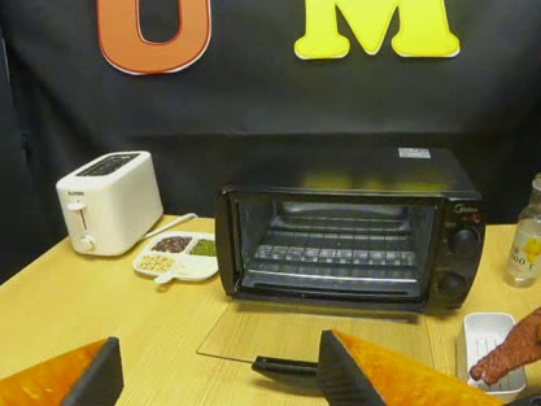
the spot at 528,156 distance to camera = 76.8 cm.
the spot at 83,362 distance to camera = 12.0 cm.
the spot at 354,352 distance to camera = 13.4 cm.
